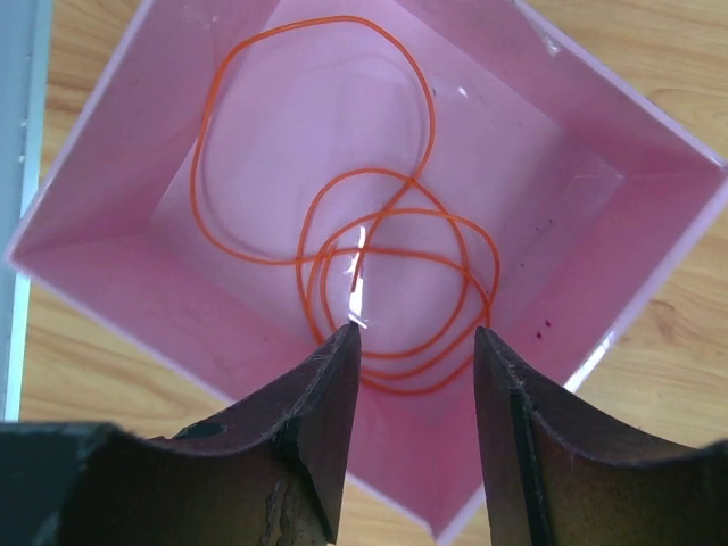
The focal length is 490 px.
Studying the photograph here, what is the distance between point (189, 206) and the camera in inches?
8.75

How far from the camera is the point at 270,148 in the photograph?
0.702 feet

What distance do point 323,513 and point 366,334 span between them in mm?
134

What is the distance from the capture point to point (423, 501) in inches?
6.79

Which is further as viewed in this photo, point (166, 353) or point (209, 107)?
point (209, 107)

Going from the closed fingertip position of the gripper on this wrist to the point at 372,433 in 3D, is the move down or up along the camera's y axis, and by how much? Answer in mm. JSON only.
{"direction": "down", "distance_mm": 44}

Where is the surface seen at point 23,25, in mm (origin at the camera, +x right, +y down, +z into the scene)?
(-150, -110, 237)

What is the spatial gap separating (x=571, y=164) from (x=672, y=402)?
0.122 meters

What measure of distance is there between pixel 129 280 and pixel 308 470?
13.8 centimetres

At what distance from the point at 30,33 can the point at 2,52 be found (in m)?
0.014

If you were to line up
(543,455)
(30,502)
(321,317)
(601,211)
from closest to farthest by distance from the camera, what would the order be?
(30,502) → (543,455) → (601,211) → (321,317)

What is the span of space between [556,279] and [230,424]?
0.161 m

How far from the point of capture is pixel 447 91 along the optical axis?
0.200 meters

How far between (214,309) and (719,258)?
0.218m

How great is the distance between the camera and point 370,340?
0.224 metres

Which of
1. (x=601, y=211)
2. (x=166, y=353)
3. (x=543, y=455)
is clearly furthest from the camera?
(x=601, y=211)

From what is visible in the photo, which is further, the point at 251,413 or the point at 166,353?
the point at 166,353

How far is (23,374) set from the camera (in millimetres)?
254

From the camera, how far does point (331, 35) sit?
0.662 feet

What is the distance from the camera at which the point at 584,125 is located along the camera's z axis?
0.585 ft

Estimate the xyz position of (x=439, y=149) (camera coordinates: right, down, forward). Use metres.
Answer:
(0.032, -0.052, 0.205)

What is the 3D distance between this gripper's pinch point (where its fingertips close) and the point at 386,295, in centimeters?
7.1

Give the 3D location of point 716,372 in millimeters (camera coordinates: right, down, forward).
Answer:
(163, 46, 209)

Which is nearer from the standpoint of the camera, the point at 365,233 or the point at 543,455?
the point at 543,455

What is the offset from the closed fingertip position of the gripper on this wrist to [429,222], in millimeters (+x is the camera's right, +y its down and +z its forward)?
(12, -41, 62)

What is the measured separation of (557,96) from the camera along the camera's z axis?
0.555ft

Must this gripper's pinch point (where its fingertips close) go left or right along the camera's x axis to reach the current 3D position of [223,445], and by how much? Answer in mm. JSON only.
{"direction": "left", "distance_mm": 33}
